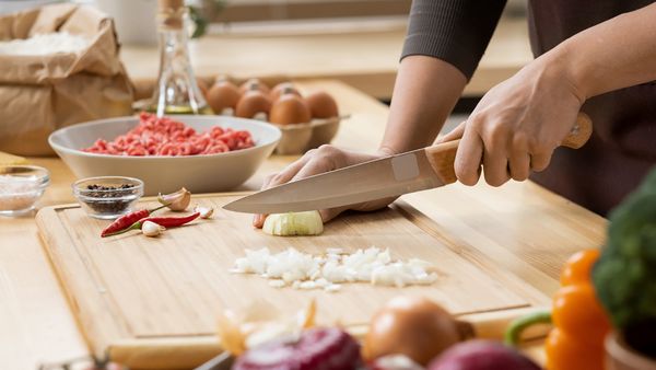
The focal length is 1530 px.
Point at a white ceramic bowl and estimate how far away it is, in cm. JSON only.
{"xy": [166, 165], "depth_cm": 155.1}
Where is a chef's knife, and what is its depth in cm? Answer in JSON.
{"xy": [374, 178], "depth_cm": 141.5}
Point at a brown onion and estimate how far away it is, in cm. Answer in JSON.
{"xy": [413, 330], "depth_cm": 100.9}
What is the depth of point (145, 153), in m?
1.586
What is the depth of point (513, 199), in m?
1.597
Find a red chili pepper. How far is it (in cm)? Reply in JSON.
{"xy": [160, 222], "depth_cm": 142.1}
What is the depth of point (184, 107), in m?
1.828
